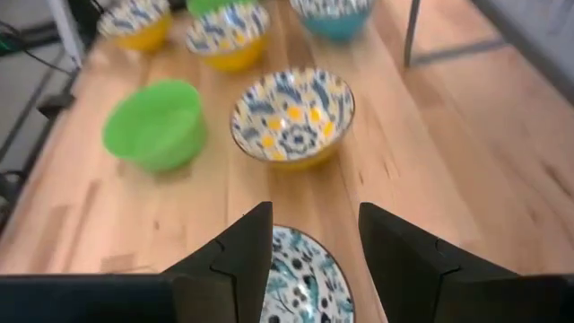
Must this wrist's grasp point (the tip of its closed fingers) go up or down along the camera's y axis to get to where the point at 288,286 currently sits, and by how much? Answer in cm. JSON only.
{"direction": "down", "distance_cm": 8.1}

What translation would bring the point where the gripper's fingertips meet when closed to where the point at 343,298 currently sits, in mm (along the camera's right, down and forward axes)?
(25, 69, 81)

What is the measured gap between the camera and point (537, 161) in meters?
0.263

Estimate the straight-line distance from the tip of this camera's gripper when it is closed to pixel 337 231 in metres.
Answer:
0.164

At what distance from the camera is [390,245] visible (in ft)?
0.262

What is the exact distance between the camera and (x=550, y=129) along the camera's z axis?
27.8cm

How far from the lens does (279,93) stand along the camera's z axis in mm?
319

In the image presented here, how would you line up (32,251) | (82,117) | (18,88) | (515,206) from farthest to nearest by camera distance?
1. (18,88)
2. (82,117)
3. (32,251)
4. (515,206)

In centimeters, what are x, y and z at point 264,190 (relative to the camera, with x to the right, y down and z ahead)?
(-2.5, 2.7, 30.1)

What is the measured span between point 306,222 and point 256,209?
0.597ft

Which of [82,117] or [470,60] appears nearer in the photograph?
[470,60]

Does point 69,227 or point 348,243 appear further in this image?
point 69,227

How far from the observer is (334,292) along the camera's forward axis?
0.658 feet

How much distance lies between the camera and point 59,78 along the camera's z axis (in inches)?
19.85

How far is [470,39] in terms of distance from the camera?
36.7 centimetres

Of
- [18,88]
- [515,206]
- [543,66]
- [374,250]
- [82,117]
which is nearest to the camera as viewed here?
[374,250]

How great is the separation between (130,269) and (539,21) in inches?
14.61

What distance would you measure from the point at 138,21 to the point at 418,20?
0.462 meters

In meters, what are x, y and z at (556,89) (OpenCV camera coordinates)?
(0.143, -0.040, 0.155)

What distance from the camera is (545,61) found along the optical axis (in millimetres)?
158

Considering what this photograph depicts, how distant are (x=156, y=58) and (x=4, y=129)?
0.833 ft

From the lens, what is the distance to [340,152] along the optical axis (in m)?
0.310

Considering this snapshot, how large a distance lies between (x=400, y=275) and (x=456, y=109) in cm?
29.5

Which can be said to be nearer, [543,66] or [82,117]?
[543,66]

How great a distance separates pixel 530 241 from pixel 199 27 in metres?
0.455

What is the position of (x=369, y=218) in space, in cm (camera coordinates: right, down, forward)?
(2.6, 1.7, 9.3)

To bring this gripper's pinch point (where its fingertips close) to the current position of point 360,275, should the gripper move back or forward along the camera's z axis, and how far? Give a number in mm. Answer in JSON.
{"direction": "forward", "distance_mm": 129}
